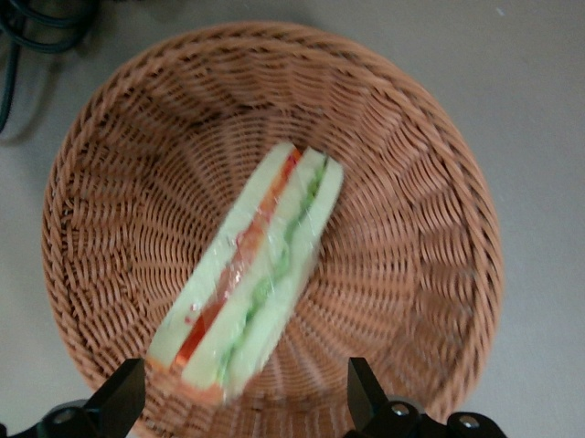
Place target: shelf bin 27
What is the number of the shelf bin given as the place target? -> Shelf bin 27
Assess if the basket at <429, 229> is at a larger distance from the camera than the point at <261, 389>. (Y/N) -> N
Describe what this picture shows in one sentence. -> A sandwich with pale bread and red and green filling lies in a round brown woven basket on a grey surface, with two black gripper fingers at the bottom edge and a dark cable in the top left corner.
I need the actual distance from the point at <452, 172> to the basket at <429, 229>, not the on-screen one. Give it in inches. Leave out the unit. -> 1.6
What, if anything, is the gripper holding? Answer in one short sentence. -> The gripper isn't holding anything.
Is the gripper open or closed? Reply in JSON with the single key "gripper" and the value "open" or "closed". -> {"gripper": "open"}
